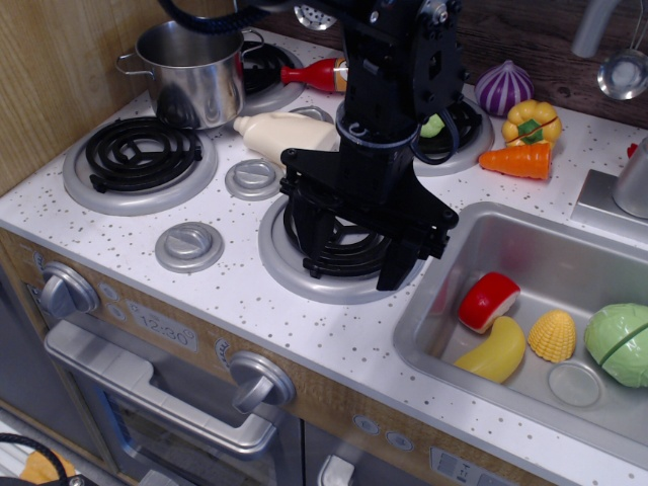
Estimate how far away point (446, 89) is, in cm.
27.8
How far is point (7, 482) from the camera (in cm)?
26.4
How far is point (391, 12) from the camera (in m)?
0.223
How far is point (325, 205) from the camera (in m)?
0.351
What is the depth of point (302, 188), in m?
0.345
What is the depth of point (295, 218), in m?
0.356
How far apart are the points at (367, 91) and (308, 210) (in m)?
0.090
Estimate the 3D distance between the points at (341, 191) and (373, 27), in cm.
11.7
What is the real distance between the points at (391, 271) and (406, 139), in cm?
8.9
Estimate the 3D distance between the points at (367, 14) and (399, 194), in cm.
12.4
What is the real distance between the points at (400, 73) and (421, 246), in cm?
10.1
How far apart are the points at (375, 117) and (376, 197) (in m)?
0.050
